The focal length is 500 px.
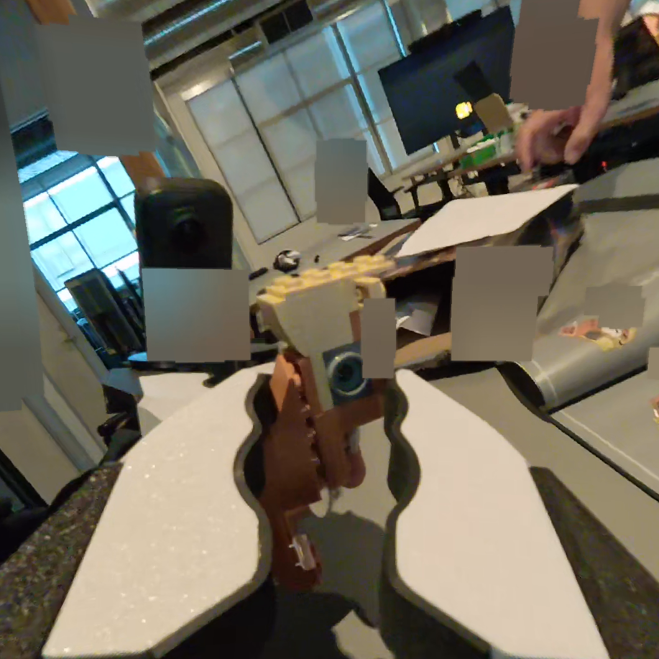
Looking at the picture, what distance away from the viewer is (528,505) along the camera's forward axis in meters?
0.081

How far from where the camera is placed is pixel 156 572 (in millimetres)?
67

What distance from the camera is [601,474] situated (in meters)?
0.251

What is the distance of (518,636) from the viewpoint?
59 mm

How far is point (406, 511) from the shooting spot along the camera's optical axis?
0.079 meters

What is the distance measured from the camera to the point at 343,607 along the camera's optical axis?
9.43 inches

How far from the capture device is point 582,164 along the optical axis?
10.302 ft

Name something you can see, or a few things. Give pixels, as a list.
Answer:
- dark monitor [441,86]

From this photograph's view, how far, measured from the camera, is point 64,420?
3.192 metres

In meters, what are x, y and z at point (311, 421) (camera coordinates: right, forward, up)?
(-0.005, 0.137, -0.028)
